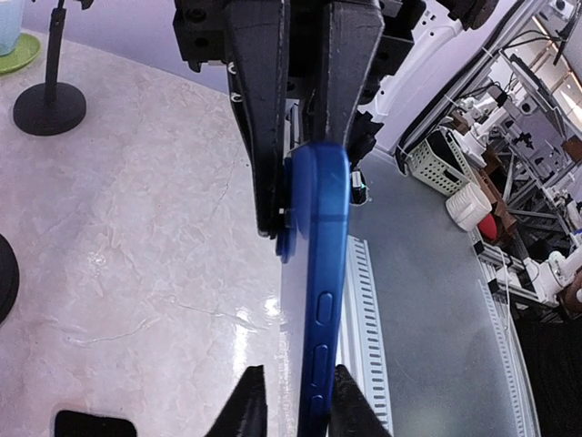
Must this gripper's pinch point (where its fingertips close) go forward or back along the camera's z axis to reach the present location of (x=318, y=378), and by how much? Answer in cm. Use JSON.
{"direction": "back", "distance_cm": 2.4}

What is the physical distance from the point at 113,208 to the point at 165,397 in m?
0.208

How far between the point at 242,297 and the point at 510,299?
26.47 inches

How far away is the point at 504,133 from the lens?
11.453 feet

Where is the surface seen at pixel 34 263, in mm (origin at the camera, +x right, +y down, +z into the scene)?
(-248, 43, 238)

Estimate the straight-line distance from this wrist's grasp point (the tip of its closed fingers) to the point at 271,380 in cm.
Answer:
23.1

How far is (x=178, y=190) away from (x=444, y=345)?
45.7cm

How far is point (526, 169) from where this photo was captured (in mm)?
3086

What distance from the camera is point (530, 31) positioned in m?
0.464

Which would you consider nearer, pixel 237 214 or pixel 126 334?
pixel 126 334

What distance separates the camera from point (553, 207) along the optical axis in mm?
2408

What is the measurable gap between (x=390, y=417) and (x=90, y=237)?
0.396 metres

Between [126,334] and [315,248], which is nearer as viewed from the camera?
[315,248]

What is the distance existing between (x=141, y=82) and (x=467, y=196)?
2.420ft

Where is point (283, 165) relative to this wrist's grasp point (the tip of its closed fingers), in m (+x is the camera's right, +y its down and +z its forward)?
(-0.004, -0.068, 0.006)

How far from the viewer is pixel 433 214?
0.696 metres

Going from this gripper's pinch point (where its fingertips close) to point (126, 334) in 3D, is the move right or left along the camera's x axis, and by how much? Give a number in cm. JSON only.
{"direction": "left", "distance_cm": 15.1}

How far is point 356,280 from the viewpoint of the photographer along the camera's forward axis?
1.442 ft

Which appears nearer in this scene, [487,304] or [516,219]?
[487,304]

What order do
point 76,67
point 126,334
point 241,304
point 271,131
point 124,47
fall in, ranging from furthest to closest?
point 124,47 > point 76,67 > point 241,304 > point 126,334 > point 271,131

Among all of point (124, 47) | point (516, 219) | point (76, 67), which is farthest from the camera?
point (516, 219)

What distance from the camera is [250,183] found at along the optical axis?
1.505ft

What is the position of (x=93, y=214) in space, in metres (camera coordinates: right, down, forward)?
(-0.216, -0.005, 0.303)

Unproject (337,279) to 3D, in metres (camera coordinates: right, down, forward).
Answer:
(0.010, 0.013, 0.066)

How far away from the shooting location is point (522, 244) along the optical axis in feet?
8.919

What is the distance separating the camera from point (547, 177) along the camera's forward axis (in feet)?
9.017
